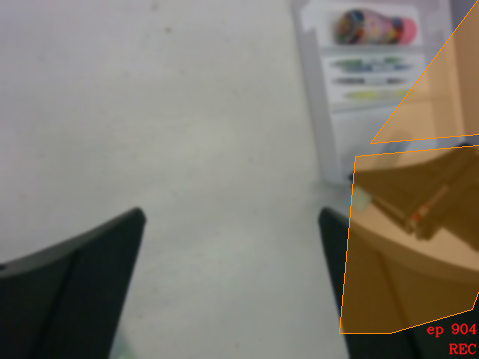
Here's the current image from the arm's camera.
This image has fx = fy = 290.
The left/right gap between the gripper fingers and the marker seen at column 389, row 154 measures 8.8 in to the right.
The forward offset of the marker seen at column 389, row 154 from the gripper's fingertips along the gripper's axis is 9.2 in.
